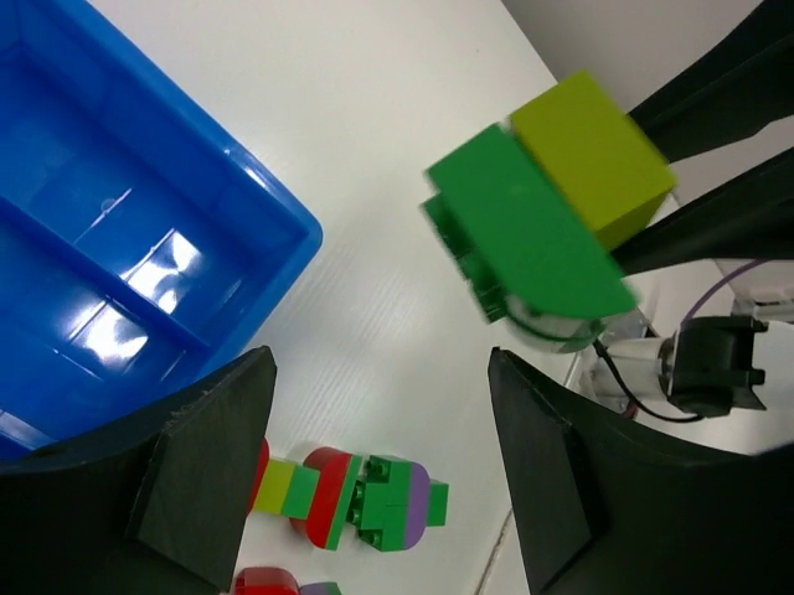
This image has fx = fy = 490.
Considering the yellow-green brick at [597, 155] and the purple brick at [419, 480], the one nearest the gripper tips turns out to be the yellow-green brick.
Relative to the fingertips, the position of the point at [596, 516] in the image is lower.
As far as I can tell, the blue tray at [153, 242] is 30.6cm from the camera.
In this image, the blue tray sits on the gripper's left.
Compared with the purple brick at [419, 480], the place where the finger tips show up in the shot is higher.
